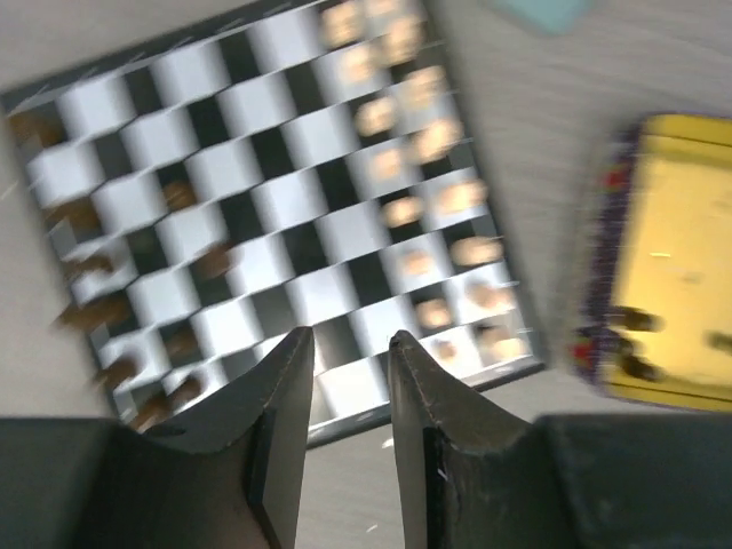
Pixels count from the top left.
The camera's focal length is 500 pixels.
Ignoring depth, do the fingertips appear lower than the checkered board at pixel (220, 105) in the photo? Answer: yes
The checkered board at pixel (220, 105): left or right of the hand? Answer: left
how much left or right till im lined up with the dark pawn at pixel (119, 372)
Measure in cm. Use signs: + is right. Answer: -14.9
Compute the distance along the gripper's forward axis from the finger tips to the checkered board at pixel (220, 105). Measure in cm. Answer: 20.0
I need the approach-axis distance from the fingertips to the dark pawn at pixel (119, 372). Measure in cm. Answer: 7.5
